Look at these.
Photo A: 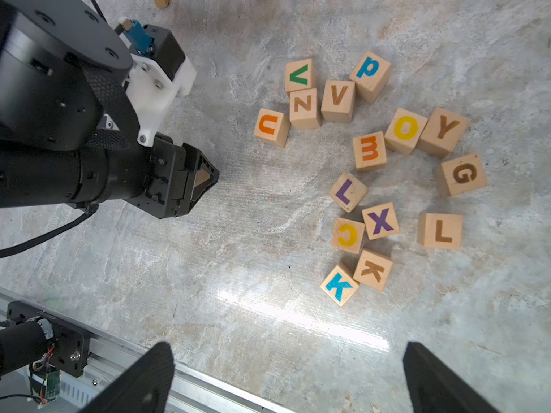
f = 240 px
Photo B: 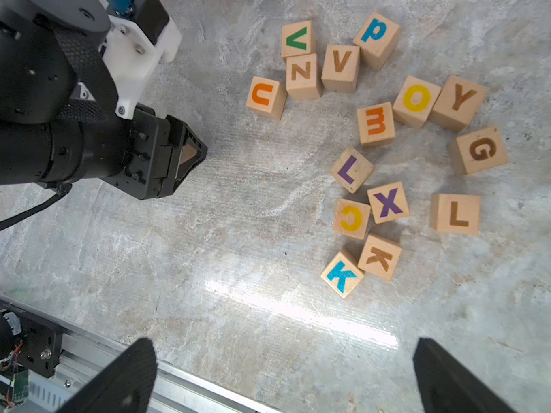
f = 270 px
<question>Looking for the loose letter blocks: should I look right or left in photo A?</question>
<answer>right</answer>
